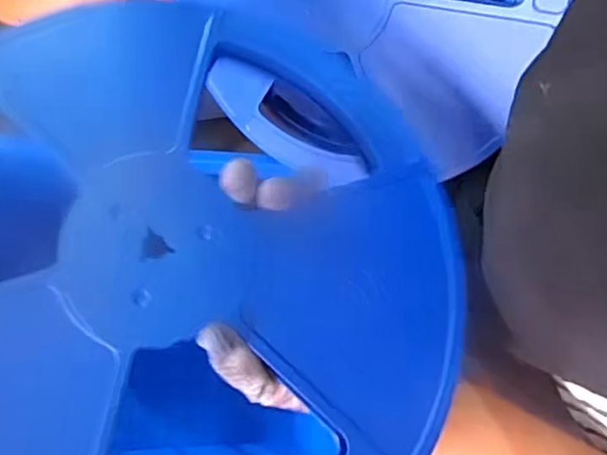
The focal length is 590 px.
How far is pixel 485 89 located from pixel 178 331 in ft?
0.816

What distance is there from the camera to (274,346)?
12.17 inches

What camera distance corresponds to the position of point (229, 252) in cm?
31.7

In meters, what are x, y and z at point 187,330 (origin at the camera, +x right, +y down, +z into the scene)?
(-0.060, 0.050, 0.300)

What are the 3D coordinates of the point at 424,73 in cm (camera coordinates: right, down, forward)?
(8.2, -10.8, 41.3)

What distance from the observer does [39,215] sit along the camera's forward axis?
0.301 m

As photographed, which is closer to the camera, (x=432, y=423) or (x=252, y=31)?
(x=432, y=423)

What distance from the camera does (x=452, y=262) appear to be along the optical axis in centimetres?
34.5

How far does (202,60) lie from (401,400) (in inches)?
8.48

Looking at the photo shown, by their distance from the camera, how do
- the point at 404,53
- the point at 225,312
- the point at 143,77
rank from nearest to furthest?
1. the point at 225,312
2. the point at 143,77
3. the point at 404,53

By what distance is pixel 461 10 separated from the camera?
0.377 metres

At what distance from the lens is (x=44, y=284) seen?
11.44 inches

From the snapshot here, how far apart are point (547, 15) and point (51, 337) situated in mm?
324

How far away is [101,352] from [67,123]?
127 millimetres

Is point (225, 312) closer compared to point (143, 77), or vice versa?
point (225, 312)

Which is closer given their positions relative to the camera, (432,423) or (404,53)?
(432,423)

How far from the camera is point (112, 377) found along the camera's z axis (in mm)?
285

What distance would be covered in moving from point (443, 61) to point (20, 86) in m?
0.273

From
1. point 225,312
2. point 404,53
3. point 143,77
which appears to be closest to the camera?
point 225,312

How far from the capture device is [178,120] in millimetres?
333

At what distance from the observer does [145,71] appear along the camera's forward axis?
0.339 metres

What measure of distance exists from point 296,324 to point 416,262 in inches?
2.99

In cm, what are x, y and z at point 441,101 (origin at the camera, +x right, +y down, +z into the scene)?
(9.2, -8.9, 41.7)
